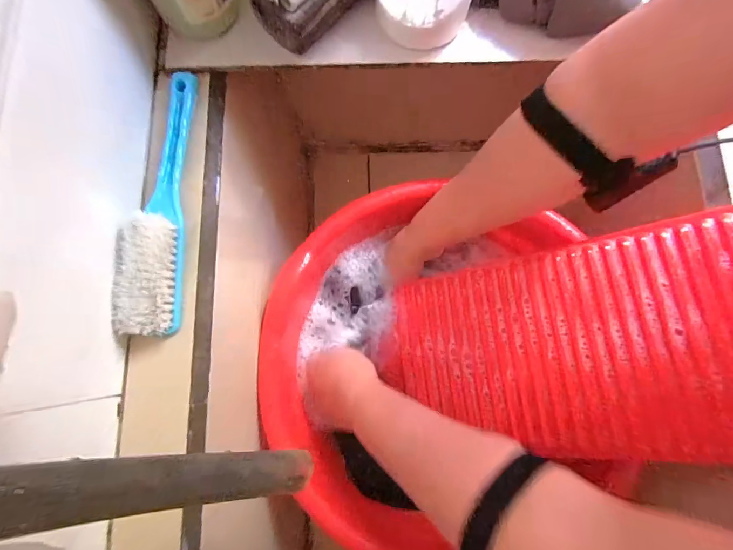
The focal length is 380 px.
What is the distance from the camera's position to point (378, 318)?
458mm

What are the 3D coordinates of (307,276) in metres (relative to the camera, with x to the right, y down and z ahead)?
(-0.066, 0.002, 0.425)

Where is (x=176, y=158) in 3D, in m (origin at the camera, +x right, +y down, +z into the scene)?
(-0.163, -0.100, 0.326)

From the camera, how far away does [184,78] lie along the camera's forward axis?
333mm

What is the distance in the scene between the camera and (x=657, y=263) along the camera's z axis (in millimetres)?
322

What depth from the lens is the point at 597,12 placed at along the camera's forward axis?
314 millimetres

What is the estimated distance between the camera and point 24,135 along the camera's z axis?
255mm

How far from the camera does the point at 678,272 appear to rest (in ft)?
1.031

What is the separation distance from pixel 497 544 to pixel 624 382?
17.8 cm

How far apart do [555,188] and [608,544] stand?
23.7 centimetres

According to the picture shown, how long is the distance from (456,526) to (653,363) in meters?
0.208

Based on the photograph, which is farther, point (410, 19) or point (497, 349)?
point (497, 349)

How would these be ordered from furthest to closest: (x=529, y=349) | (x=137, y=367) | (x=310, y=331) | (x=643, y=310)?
(x=310, y=331) > (x=529, y=349) > (x=643, y=310) > (x=137, y=367)

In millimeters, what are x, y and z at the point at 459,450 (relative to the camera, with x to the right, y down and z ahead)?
(72, 136, 295)

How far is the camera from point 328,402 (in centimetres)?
38.8

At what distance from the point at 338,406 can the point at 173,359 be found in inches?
6.28

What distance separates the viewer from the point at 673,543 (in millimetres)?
192

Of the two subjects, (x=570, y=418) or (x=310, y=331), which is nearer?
(x=570, y=418)

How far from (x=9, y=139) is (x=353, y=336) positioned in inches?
13.54

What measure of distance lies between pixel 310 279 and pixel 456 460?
236mm

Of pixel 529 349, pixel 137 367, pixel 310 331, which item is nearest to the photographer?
pixel 137 367

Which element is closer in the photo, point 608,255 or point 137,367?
point 137,367

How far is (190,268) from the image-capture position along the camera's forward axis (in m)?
0.316
